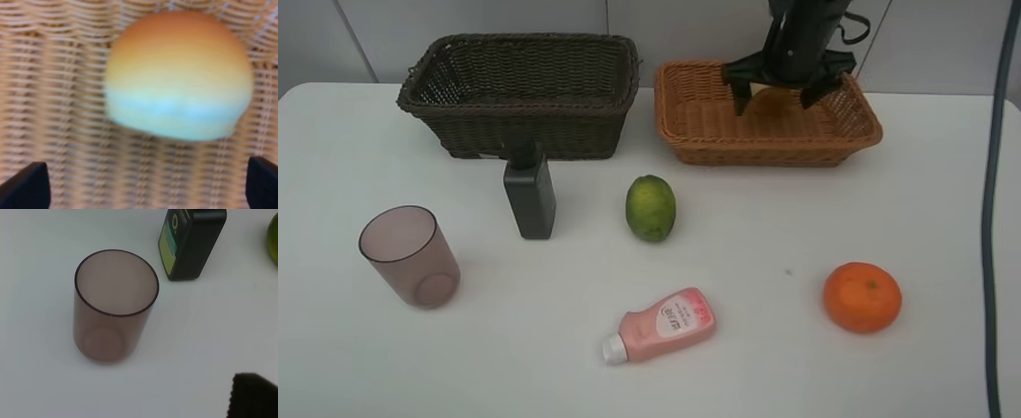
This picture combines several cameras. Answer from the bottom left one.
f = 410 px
Left or right of the claw is the cup at (x=115, y=303)? right
how far in front of the tool tip is the cup at (x=115, y=303), along the approach
[cm] Number only. 26.1
